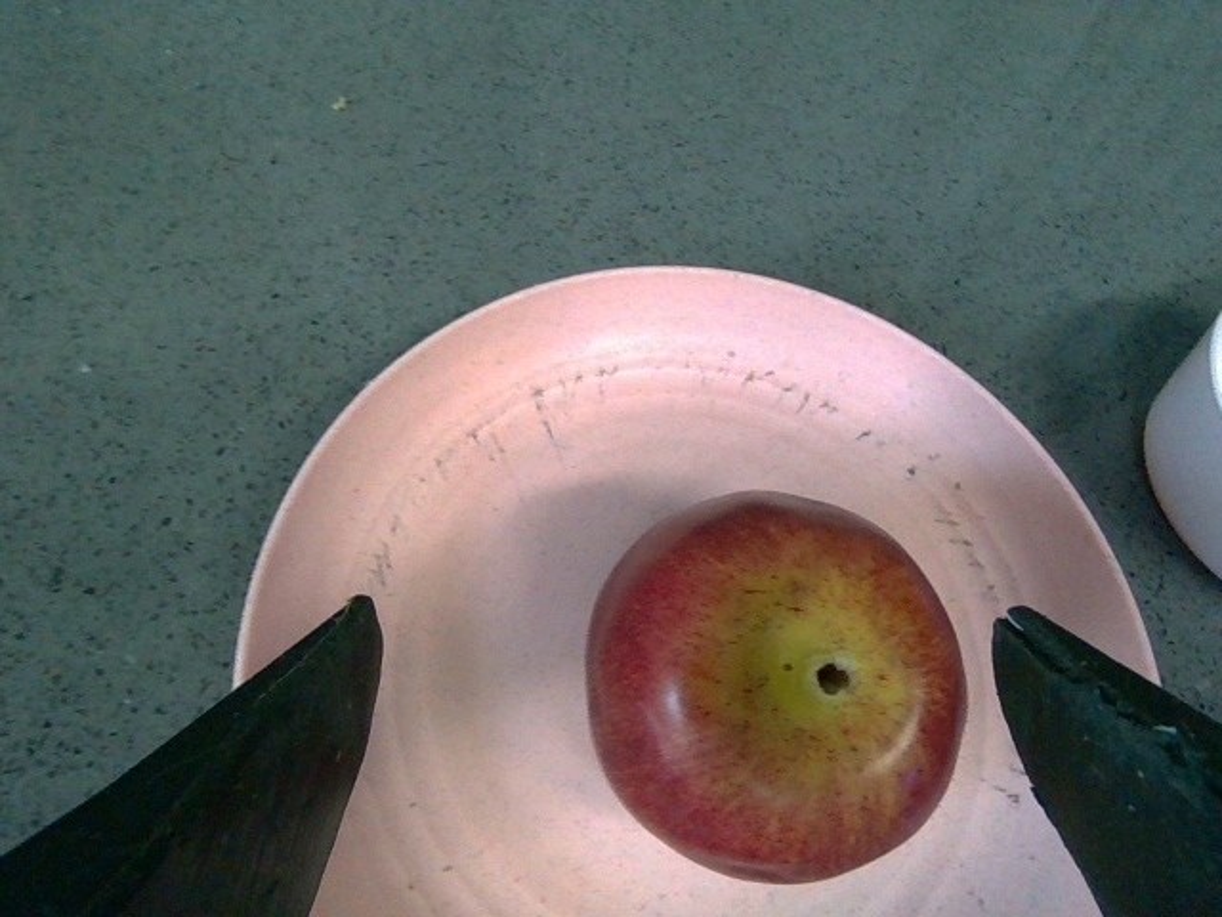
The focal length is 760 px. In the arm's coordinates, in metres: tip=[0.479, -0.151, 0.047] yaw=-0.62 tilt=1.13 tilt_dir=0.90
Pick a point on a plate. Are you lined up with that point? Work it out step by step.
Plate: at (499, 478)
Where the gripper would land if lowered vertically: (624, 730)
Offset right in the image ≈ -0.029 m
Offset up in the image ≈ 0.084 m
Image right, in the arm's axes = (cos(yaw), sin(yaw)) = (cos(-0.62), sin(-0.62)) = (0.814, -0.581)
Image up, in the arm's axes = (-sin(yaw), cos(yaw)) = (0.581, 0.814)
Move = offset right × image right + offset up × image up = -0.029 × (0.814, -0.581) + 0.084 × (0.581, 0.814) = (0.025, 0.085) m
Goal = tip + move = (0.479, -0.151) + (0.025, 0.085) = (0.504, -0.066) m
Length of the move = √(0.025² + 0.085²) = 0.089 m
Lined up (within 0.02 m)? 0.089 ≥ 0.02, so no
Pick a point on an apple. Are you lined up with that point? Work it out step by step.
Apple: at (772, 682)
Where the gripper would land if lowered vertically: (624, 730)
Offset right in the image ≈ 0.025 m
Offset up in the image ≈ 0.005 m
Image right, in the arm's axes = (cos(yaw), sin(yaw)) = (cos(-0.62), sin(-0.62)) = (0.814, -0.581)
Image up, in the arm's axes = (-sin(yaw), cos(yaw)) = (0.581, 0.814)
Move = offset right × image right + offset up × image up = 0.025 × (0.814, -0.581) + 0.005 × (0.581, 0.814) = (0.023, -0.010) m
Goal = tip + move = (0.479, -0.151) + (0.023, -0.010) = (0.502, -0.161) m
Length of the move = √(0.023² + (-0.010)²) = 0.025 m
Lined up (within 0.02 m)? 0.025 ≥ 0.02, so no
